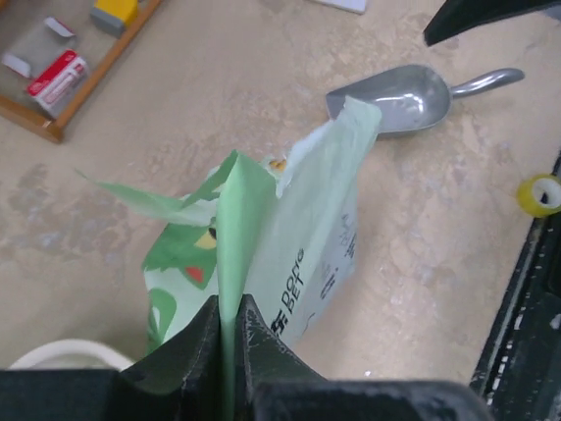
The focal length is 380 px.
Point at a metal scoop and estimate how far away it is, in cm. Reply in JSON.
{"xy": [411, 95], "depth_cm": 45.6}
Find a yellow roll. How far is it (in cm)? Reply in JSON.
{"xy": [544, 184], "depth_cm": 42.8}
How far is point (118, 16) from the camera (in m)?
0.453
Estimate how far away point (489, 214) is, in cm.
43.3
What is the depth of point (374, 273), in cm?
41.2
